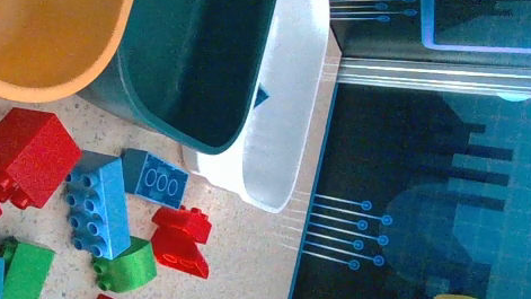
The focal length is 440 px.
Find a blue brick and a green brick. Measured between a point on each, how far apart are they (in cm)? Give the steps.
Blue brick: pixel (155, 179), depth ≈ 32.2 cm
Green brick: pixel (27, 261), depth ≈ 22.1 cm
Gap across the image ≈ 6.5 cm
Depth gap = 32.2 − 22.1 = 10.1 cm
Straight-line distance = √(gap across the image² + depth gap²) = √(6.5² + 10.1²) = 12.0 cm
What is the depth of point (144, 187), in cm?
32.8
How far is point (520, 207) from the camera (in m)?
0.699
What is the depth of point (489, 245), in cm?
70.7
